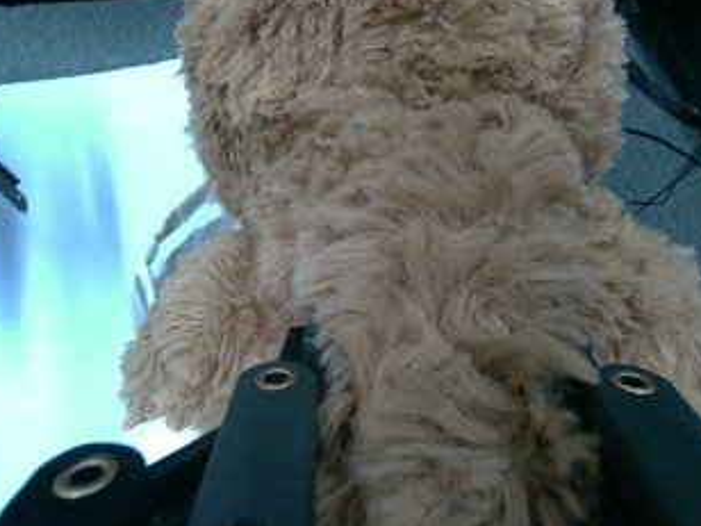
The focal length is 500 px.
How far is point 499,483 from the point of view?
6.7cm

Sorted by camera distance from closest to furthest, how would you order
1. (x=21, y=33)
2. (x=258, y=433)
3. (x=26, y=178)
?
(x=258, y=433) → (x=26, y=178) → (x=21, y=33)

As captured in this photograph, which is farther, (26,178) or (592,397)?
(26,178)

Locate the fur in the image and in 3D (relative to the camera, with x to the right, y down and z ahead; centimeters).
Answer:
[440, 365], at (1.4, 1.6, 7.5)

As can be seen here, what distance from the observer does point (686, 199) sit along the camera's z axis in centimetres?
134.6

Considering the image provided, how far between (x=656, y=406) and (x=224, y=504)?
0.057 metres

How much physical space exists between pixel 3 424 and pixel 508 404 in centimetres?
44.7

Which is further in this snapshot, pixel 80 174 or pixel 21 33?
pixel 21 33

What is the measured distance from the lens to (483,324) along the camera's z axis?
0.077 m

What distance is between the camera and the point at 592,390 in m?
0.071

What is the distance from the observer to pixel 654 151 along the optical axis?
139.8cm

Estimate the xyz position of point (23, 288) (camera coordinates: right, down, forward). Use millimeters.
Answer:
(-277, 21, 432)

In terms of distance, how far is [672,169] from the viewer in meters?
1.378

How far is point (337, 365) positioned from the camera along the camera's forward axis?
78 mm

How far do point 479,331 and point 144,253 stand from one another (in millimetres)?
426

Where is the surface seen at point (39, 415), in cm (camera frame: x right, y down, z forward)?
(-24.3, 12.0, 39.8)

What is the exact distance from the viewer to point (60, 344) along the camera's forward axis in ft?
1.371
